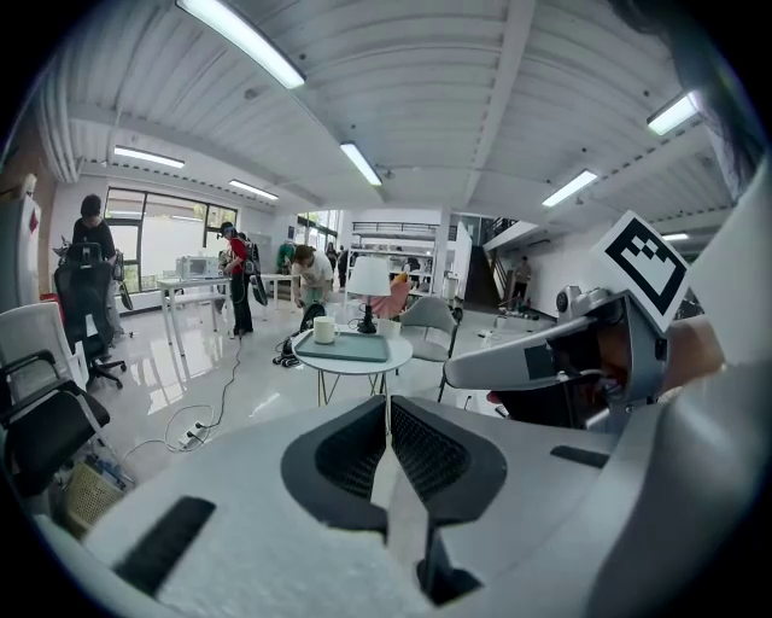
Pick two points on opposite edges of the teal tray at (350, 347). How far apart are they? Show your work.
Actual span ≈ 34.6 cm
Edges: (300, 343), (388, 349)
Span in the image = √((388 - 300)² + (349 - 343)²) = 88 px
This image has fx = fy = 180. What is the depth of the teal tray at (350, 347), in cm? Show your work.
Distance from the camera = focal length × actual span / span in the image = 180 × 34.6 / 88 = 70.8 cm
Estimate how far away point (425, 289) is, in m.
4.036
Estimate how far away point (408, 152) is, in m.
2.317
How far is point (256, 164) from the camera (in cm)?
244.5
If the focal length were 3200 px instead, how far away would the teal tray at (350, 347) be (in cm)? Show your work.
Distance from the camera = focal length × actual span / span in the image = 3200 × 34.6 / 88 = 1258.2 cm
